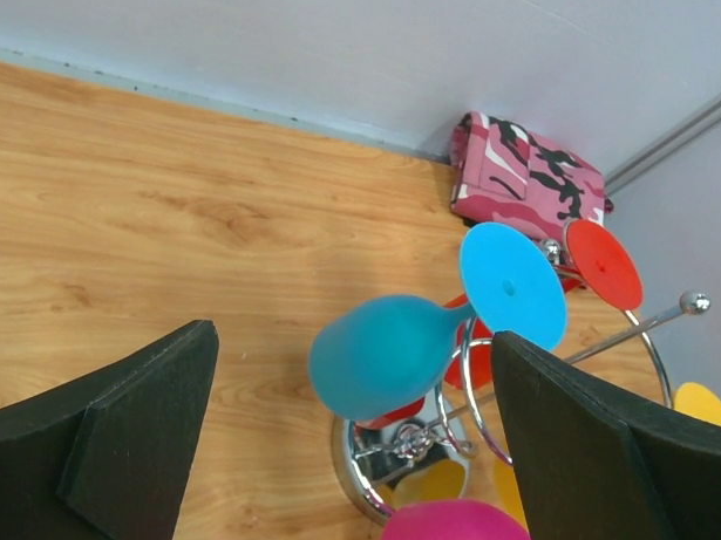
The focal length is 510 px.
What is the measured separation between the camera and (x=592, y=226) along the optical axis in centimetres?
38.1

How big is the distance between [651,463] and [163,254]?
17.76 inches

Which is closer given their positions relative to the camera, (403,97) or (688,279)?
(403,97)

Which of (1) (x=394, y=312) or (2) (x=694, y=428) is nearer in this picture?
(2) (x=694, y=428)

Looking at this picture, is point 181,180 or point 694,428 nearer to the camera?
point 694,428

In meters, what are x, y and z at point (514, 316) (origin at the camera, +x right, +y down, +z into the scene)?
(0.078, 0.024, 0.258)

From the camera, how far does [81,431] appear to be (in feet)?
0.249

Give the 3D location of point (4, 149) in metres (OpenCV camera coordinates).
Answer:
(-0.310, -0.105, 0.432)

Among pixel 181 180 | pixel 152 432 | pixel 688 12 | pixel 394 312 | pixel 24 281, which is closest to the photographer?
pixel 152 432

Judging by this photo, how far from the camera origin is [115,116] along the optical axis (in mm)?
505

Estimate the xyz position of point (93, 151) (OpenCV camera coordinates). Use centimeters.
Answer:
(-25.4, -11.2, 47.4)

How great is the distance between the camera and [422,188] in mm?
701

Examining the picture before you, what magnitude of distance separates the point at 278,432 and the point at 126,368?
0.354 meters

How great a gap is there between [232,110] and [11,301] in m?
0.335

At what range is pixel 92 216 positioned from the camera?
443 millimetres

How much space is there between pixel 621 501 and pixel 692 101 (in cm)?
91.6

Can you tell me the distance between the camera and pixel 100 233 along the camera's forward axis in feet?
1.442

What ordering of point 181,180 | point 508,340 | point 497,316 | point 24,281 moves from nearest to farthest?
point 508,340
point 497,316
point 24,281
point 181,180

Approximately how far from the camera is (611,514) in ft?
0.257

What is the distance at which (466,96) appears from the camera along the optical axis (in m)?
0.694

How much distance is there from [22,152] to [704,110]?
0.939 m

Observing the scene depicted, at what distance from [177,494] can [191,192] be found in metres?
0.432

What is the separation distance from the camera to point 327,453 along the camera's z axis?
44.8cm
